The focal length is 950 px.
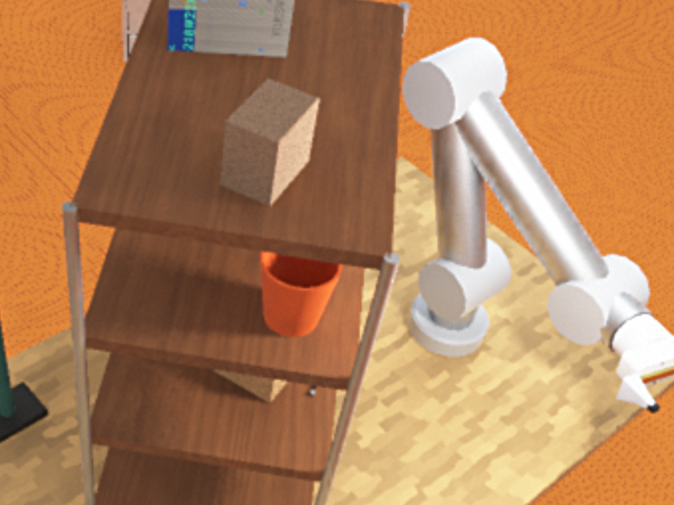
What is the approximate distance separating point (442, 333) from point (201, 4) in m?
0.66

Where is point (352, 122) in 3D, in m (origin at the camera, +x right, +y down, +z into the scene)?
(0.014, -0.123, 0.917)

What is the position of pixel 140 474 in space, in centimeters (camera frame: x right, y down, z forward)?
(-24.9, 28.2, 117.2)

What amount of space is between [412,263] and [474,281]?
0.23 metres

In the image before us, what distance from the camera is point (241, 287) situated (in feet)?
3.19

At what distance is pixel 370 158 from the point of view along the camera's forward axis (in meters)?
0.88

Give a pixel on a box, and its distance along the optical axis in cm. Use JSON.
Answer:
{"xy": [267, 142], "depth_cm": 77.1}

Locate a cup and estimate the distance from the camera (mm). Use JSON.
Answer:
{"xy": [293, 303], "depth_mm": 888}

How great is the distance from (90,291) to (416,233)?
96.9cm

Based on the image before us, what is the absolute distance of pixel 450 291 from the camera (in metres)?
1.34

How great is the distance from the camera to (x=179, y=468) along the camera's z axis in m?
1.19

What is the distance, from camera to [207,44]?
957 mm

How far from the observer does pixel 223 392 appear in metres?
1.08

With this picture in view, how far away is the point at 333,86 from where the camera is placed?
95.4 centimetres

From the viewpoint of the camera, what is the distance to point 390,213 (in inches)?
32.71
